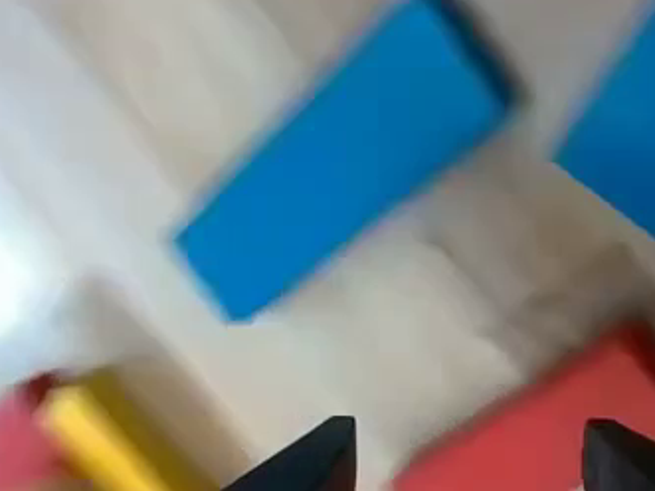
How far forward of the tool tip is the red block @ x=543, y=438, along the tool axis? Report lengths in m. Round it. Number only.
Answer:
0.03
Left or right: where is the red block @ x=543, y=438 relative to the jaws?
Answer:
right
